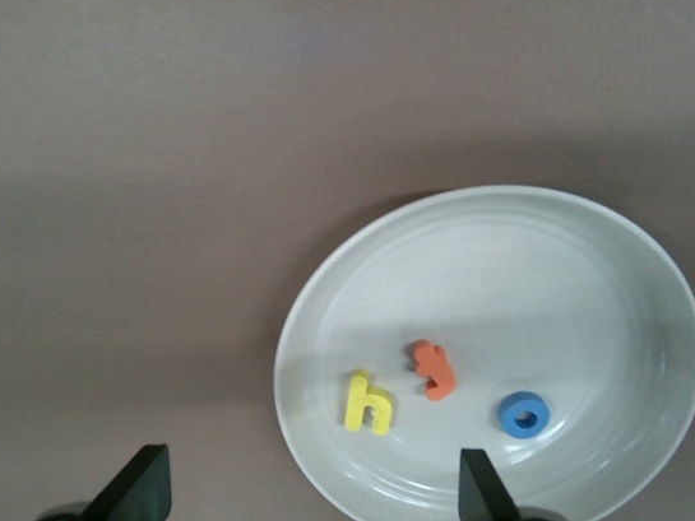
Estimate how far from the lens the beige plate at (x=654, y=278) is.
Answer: The estimated depth of the beige plate at (x=654, y=278) from the camera is 21.4 cm.
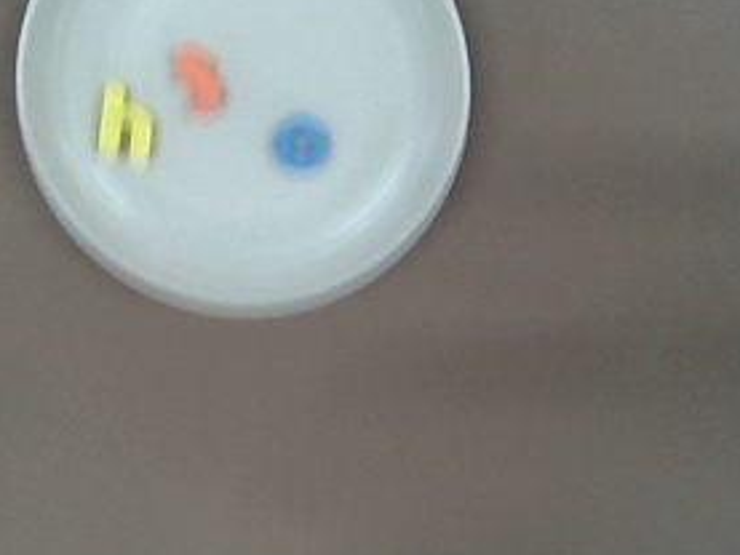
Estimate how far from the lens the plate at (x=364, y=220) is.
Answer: The estimated depth of the plate at (x=364, y=220) from the camera is 48.8 cm.
